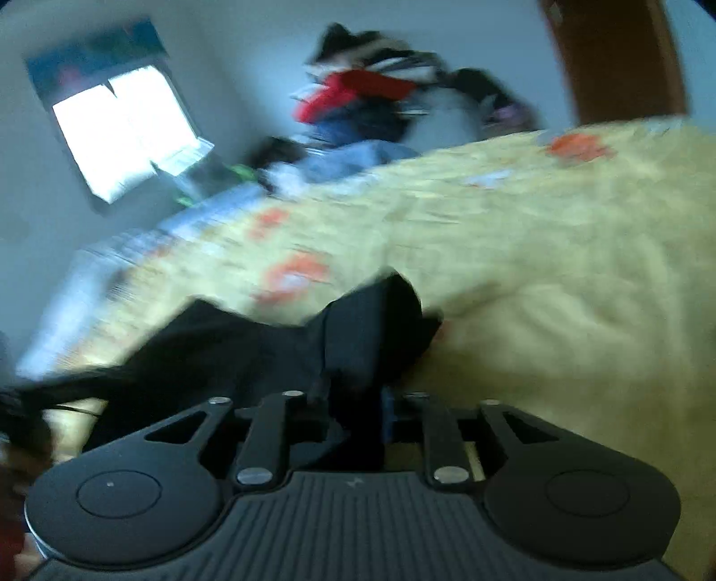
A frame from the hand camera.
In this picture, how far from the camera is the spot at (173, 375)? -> Roughly 21.4 cm from the viewpoint.
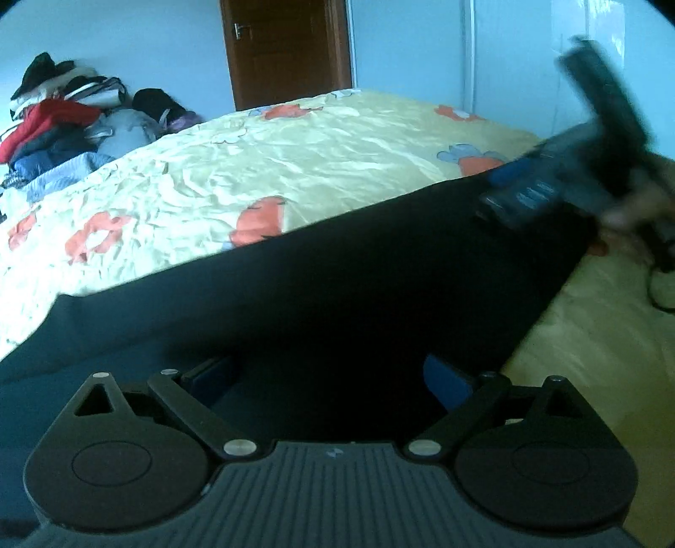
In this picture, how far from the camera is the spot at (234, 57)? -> Roughly 170.4 cm from the viewpoint.
